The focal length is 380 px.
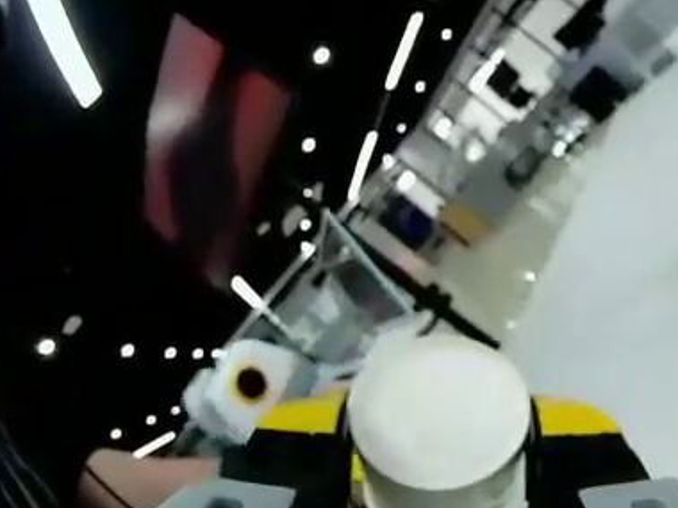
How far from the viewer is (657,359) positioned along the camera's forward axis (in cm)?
25.6

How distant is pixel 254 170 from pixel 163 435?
6.417 meters

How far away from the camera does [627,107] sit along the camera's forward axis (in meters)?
0.786

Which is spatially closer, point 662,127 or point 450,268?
point 662,127

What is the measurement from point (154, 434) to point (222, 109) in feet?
21.364

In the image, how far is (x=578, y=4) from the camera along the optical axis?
3417mm

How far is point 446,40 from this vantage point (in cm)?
483.9

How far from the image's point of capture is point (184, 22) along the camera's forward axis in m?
0.560

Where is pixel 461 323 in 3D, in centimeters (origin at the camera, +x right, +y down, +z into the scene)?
(25.9, 15.3, 77.8)

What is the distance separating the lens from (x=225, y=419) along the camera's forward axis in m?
0.241

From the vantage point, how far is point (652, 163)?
19.25 inches

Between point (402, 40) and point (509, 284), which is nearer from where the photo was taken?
point (509, 284)

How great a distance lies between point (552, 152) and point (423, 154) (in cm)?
185.6

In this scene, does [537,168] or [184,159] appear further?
[537,168]

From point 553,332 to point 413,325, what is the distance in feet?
0.790

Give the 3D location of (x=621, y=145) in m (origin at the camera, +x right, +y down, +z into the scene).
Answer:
(0.651, -0.258, 0.679)

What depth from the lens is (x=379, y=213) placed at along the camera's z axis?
5.745m

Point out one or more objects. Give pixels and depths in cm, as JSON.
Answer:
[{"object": "paper cup", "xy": [439, 441], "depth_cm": 8.7}]
